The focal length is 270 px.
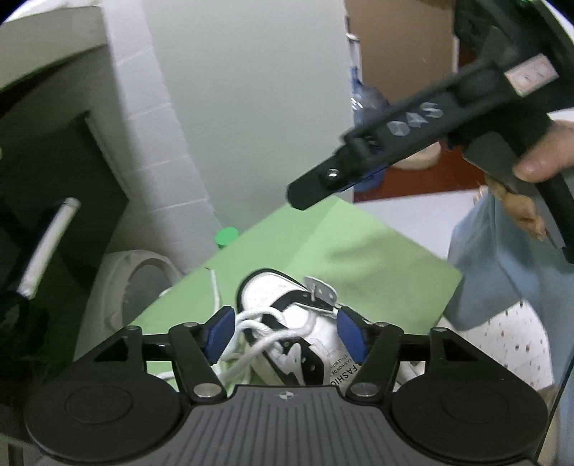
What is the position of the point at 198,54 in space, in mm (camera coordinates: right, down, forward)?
(-128, -281, 290)

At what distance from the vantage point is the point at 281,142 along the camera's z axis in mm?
420

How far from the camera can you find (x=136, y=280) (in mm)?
443

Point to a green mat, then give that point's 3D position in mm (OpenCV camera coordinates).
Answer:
(377,272), at (123, 31, 351)

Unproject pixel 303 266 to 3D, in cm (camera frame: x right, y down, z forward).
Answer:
(2.2, 2.3, 37.4)

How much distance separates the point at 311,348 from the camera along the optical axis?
0.633 ft

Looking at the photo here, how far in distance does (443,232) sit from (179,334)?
903 millimetres

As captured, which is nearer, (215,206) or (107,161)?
(107,161)

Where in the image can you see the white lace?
(266, 333)

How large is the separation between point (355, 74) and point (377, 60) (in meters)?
0.90

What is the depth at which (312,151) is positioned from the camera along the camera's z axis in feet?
1.43

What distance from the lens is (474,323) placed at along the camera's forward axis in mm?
348

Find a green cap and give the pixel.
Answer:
[227,237]

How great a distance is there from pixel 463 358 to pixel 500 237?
0.25 meters

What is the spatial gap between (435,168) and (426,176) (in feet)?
0.31

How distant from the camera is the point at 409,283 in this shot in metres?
0.33

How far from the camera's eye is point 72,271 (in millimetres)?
265

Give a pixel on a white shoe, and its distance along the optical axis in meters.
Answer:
(287, 315), 0.235 meters

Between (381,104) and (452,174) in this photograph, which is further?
(452,174)

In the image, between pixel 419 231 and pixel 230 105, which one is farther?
pixel 419 231

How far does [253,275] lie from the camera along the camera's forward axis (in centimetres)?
28.8
